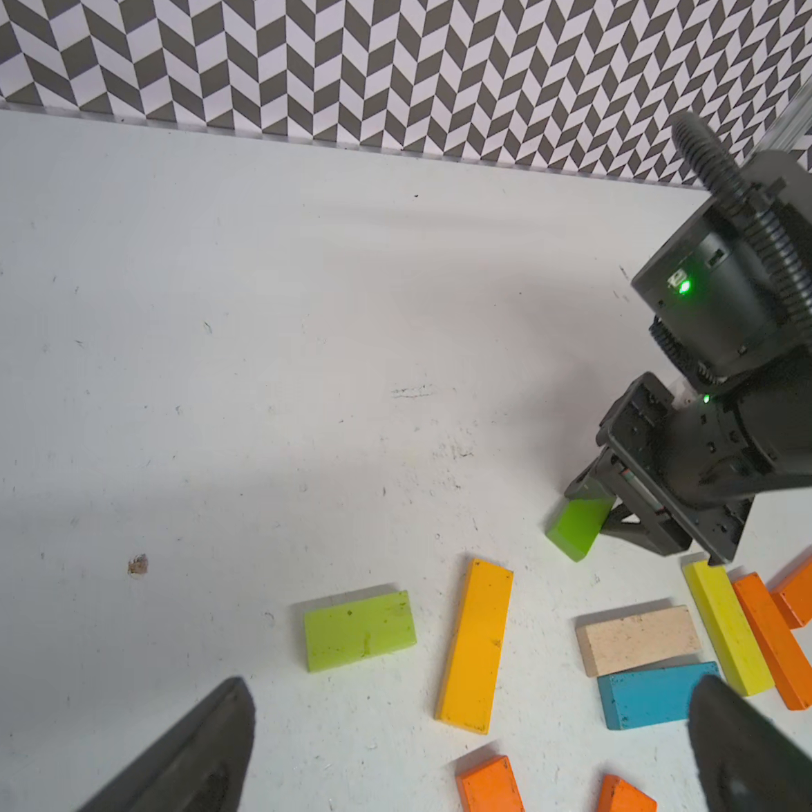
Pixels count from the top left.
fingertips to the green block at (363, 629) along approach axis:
4.8 inches
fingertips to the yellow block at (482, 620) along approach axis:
5.5 inches
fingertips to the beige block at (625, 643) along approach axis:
5.9 inches
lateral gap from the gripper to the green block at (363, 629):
1.8 inches left
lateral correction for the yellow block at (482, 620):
right
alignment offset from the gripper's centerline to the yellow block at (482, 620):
0.9 inches right; 5.6 inches down
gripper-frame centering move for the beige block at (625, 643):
4.6 inches right; 6.8 inches down
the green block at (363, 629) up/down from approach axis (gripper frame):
5.0 inches down
